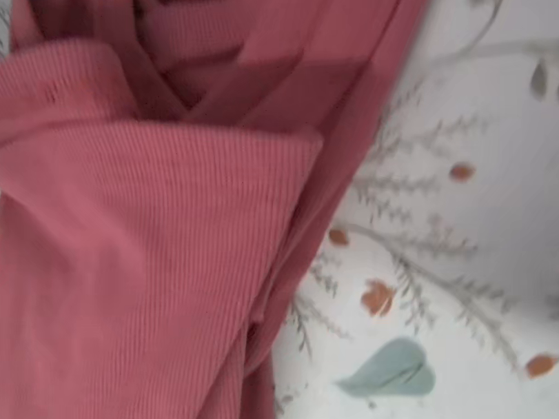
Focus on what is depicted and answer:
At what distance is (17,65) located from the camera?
15.8 centimetres

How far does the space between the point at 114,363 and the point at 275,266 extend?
72 mm

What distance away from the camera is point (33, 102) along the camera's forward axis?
16.2 centimetres

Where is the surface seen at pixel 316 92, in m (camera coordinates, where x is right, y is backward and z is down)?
(0.012, -0.170, -0.037)

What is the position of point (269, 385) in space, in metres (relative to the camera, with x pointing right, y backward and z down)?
(-0.004, -0.174, 0.065)

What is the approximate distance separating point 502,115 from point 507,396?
0.276 ft

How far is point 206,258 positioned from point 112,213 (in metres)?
0.04

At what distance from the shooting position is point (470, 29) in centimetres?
16.3

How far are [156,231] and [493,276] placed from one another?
112 millimetres

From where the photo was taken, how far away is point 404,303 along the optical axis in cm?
16.1

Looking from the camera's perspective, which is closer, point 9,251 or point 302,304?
point 302,304

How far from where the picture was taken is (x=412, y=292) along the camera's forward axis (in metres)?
0.16

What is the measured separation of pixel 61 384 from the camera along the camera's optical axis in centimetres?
18.0

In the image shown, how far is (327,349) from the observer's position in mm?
169

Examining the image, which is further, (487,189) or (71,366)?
(71,366)

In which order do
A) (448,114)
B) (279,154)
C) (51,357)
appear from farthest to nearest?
(51,357)
(448,114)
(279,154)

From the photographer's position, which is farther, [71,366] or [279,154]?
[71,366]

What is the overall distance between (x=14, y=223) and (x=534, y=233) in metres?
0.20

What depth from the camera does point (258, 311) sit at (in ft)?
0.51

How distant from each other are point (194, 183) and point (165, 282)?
34 mm

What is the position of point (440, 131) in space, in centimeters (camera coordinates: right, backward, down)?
(5.3, -16.3, -2.3)

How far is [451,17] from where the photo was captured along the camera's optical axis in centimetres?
16.6

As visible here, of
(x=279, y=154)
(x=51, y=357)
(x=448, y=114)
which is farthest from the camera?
(x=51, y=357)
